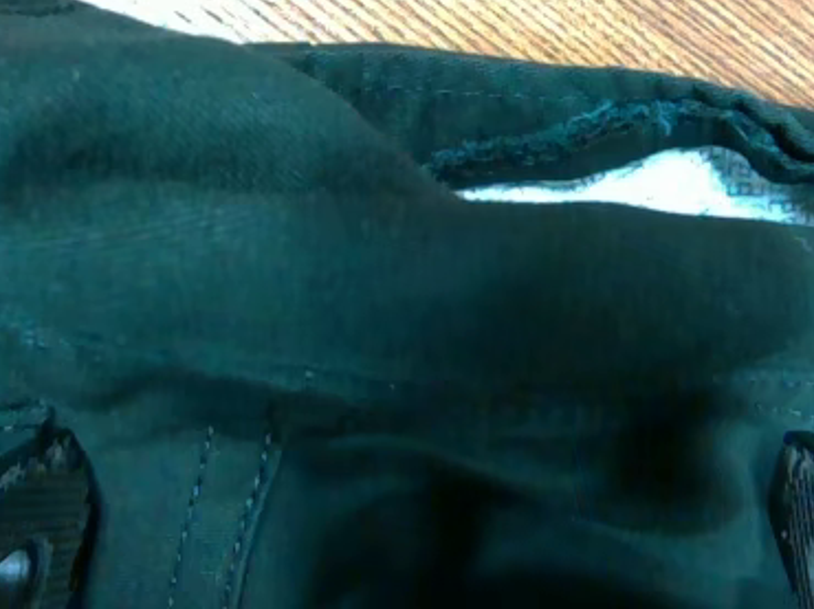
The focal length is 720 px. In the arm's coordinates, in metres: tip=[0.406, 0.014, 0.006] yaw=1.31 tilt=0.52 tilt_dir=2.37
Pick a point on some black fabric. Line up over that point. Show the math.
Black fabric: at (419, 399)
Where the gripper would land: (397, 429)
Offset right in the image ≈ 0.003 m
Offset up in the image ≈ 0.005 m
Image right, in the arm's axes = (cos(yaw), sin(yaw)) = (cos(1.31), sin(1.31)) = (0.258, 0.966)
Image up, in the arm's axes = (-sin(yaw), cos(yaw)) = (-0.966, 0.258)
Move = offset right * image right + offset up * image up = 0.003 * (0.258, 0.966) + 0.005 * (-0.966, 0.258) = (-0.004, 0.004) m
Goal = tip + move = (0.406, 0.014) + (-0.004, 0.004) = (0.402, 0.018) m
Length of the move = sqrt((-0.004)^2 + 0.004^2) = 0.006 m
Lined up before the move (within 0.02 m)? 0.006 < 0.02, so yes
